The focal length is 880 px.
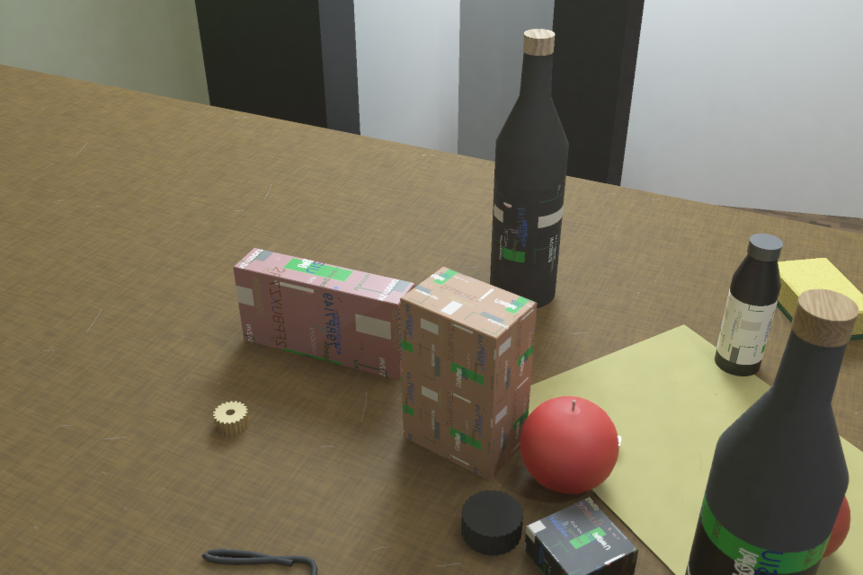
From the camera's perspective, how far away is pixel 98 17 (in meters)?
3.164

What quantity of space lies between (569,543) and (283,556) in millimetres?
225

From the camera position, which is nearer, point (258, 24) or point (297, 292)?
point (297, 292)

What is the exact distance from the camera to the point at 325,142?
1.373 metres

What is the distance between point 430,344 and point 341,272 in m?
0.183

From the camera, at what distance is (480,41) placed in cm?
258.8

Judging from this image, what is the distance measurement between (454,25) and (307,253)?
6.621 ft

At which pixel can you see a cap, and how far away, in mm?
(492,522), 707 mm

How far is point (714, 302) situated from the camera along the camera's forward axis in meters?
1.006

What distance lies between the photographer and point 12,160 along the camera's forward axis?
1.320 meters

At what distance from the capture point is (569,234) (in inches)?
44.62

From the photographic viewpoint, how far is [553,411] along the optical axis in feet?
2.410

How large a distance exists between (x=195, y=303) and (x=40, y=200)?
366mm

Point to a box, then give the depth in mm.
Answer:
[466, 369], 726 mm

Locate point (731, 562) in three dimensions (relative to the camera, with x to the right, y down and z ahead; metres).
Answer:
(0.183, 0.168, 0.540)

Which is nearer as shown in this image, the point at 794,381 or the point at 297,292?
the point at 794,381

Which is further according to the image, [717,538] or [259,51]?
[259,51]

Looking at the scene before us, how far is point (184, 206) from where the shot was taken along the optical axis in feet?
3.935

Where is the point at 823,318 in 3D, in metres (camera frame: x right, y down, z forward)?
(0.203, 0.016, 0.457)
